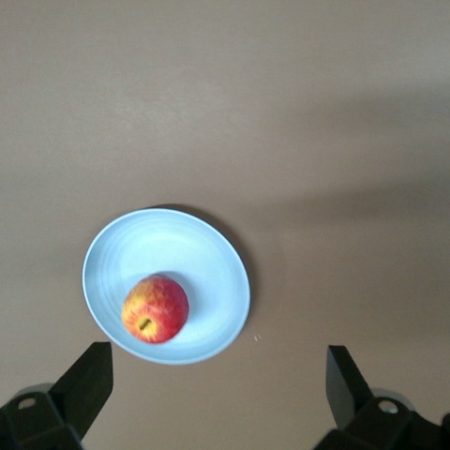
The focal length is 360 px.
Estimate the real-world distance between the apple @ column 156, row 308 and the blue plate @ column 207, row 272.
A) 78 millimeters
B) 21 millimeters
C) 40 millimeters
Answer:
A
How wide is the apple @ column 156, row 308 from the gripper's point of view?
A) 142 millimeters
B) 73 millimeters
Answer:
B
